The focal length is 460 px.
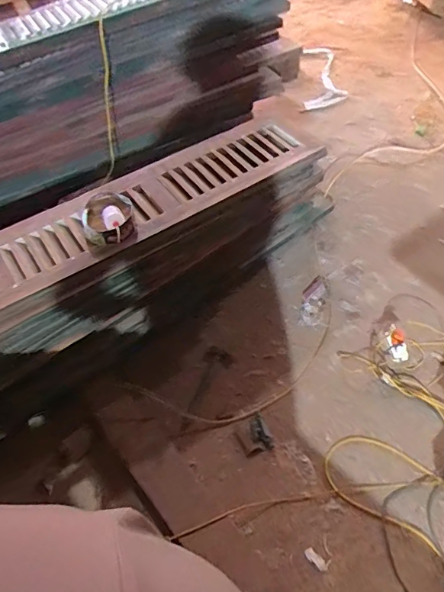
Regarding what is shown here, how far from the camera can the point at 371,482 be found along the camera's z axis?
1370 mm

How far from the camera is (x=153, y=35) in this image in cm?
186.1

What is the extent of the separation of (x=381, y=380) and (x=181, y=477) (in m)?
0.712

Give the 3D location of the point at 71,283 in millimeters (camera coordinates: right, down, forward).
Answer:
(-394, -33, 1202)

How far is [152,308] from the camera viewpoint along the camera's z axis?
1722 mm

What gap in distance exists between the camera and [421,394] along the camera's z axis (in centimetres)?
148.4

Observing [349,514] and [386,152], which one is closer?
[349,514]

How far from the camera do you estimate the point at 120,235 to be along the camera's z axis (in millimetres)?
1214

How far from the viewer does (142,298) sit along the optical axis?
144.0 centimetres

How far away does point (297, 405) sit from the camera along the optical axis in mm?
1529

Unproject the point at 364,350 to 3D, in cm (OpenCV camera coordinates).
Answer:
(49.1, 18.8, 158.9)

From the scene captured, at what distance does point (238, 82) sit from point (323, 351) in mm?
1318

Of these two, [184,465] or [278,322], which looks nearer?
[184,465]

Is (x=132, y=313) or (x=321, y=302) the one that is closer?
(x=132, y=313)

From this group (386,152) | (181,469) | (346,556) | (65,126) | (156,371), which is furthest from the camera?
(386,152)

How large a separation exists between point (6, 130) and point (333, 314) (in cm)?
143.6

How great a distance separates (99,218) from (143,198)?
6.05 inches

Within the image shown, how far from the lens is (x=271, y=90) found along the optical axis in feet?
7.418

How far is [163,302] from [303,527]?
0.888 meters

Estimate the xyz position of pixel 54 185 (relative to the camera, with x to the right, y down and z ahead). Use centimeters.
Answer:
(-76.3, -50.2, 209.6)

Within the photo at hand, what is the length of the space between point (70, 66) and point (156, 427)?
4.334 feet

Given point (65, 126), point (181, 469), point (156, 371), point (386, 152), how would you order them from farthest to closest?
point (386, 152), point (65, 126), point (156, 371), point (181, 469)

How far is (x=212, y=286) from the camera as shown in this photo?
5.834 ft
